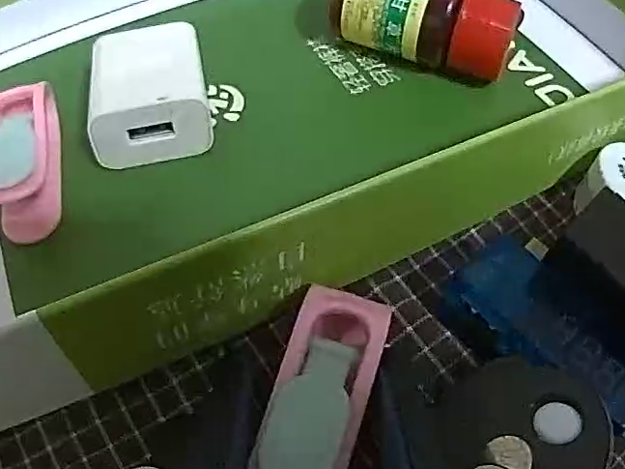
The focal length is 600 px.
From the camera's view, to reach the green box at column 601, row 128, which way must the red-capped bottle travel horizontally?
A) right B) left
-> A
If the robot picked up the green box at column 601, row 128, would it need to carry it left or right to reach the white charger?
A) left B) right
-> A
To put the green box at column 601, row 128 at the red-capped bottle, which way in the frame must it move? Choose up or down.
A) down B) up
-> B
Choose down or up: on screen, which way is the white charger from the red-capped bottle?
A) up B) down
-> B
Does the white charger come in wider than 2 cm?
A) Yes B) No
-> A
